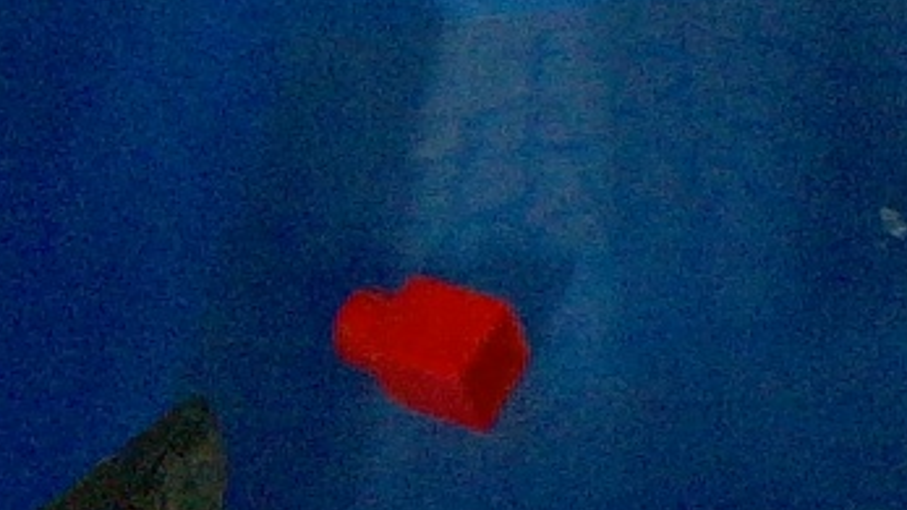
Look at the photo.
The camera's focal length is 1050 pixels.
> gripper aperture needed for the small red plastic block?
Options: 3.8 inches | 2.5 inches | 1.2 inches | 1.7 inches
1.7 inches
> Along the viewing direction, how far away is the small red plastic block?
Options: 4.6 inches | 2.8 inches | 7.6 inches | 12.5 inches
12.5 inches
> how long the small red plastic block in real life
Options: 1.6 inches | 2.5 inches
2.5 inches
